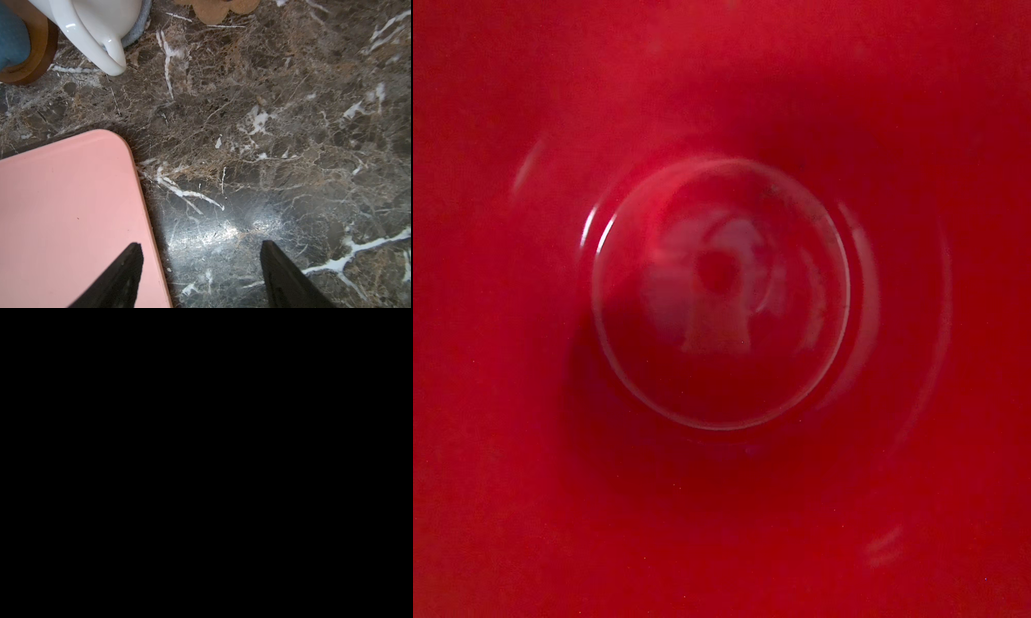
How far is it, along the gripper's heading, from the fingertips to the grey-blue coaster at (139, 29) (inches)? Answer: 6.3 inches
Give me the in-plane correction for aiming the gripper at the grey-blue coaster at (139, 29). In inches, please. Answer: 2.5 inches left and 4.5 inches up
